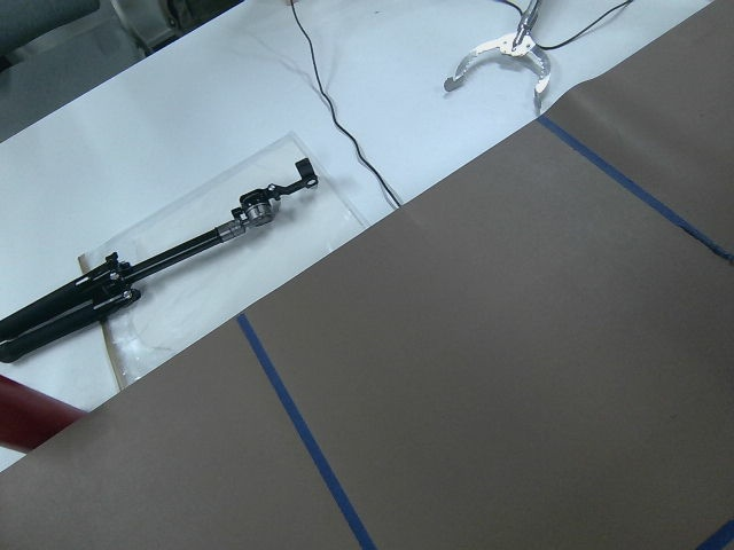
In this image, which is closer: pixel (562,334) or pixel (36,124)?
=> pixel (562,334)
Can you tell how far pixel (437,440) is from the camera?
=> 45.8 centimetres
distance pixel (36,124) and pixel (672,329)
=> 106.7 centimetres
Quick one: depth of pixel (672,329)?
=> 46.3 centimetres
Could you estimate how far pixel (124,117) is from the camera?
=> 93.5 centimetres
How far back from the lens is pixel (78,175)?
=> 88.3 centimetres
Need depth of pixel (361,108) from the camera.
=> 82.8 centimetres
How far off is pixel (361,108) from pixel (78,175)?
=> 48.3 centimetres
